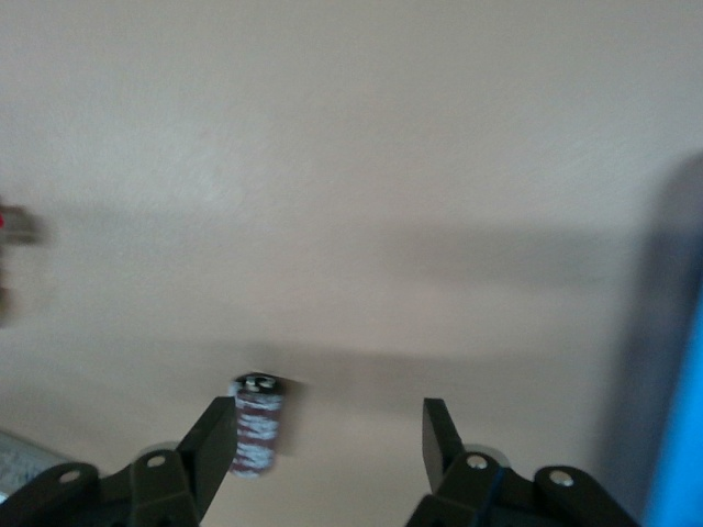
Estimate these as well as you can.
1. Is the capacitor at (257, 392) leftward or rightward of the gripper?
Should be left.
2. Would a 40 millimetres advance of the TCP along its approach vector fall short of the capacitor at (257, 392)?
Yes.
